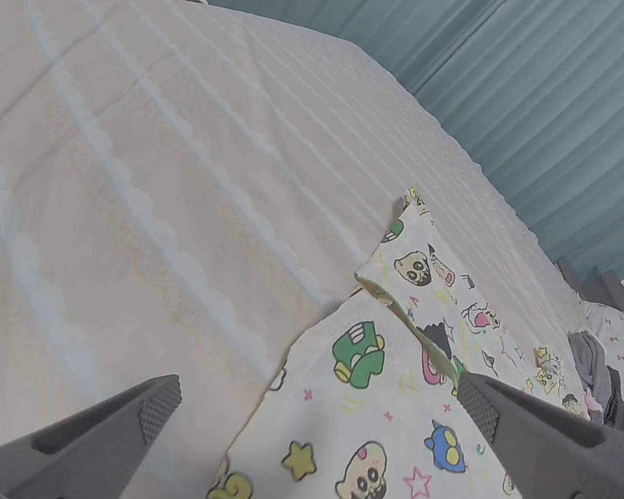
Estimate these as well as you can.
Input: Is pixel [437, 285] less than 20 centimetres out from the lens?
(a) No
(b) Yes
Output: (a) No
Input: Estimate depth: pixel [208, 201].
(a) 31 centimetres
(b) 21 centimetres
Output: (b) 21 centimetres
Input: Which of these is closer to the viewer: pixel [565, 125] or pixel [180, 257]?
(a) pixel [565, 125]
(b) pixel [180, 257]
Output: (b) pixel [180, 257]
Input: Seen from the camera, which is farther off, pixel [324, 479] or pixel [192, 233]?
(a) pixel [192, 233]
(b) pixel [324, 479]
Output: (a) pixel [192, 233]
Input: Tell me the distance from the camera to pixel [332, 133].
(a) 66 centimetres
(b) 26 centimetres
(c) 42 centimetres
(d) 106 centimetres
Output: (c) 42 centimetres
